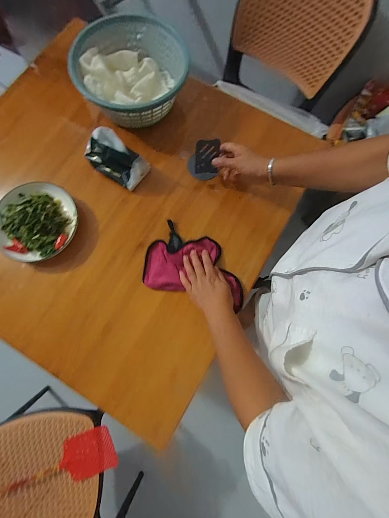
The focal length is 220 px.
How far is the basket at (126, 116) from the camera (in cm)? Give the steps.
Edges: (68, 71), (188, 71)
Actual size ≈ 32.7 cm
Size in the image = 188 − 68 = 120 px
Depth = focal length × actual size / size in the image = 220 × 32.7 / 120 = 60.0 cm
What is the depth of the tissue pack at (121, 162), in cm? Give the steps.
Edges: (90, 136), (140, 182)
Actual size ≈ 17.1 cm
Size in the image = √((140 − 90)² + (182 − 136)²) = 68 px
Depth = focal length × actual size / size in the image = 220 × 17.1 / 68 = 55.3 cm
